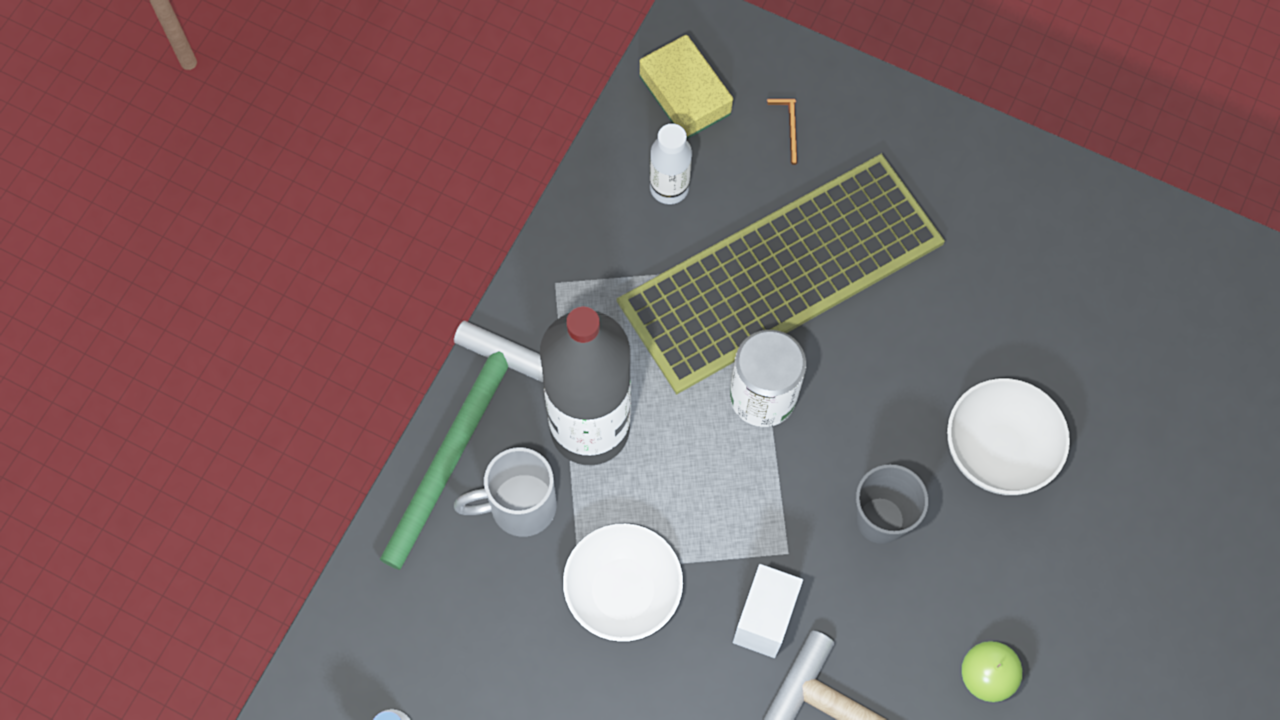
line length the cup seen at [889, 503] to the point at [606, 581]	0.32 m.
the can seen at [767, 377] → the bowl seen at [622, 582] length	0.27 m.
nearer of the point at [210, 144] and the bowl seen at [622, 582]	The bowl seen at [622, 582].
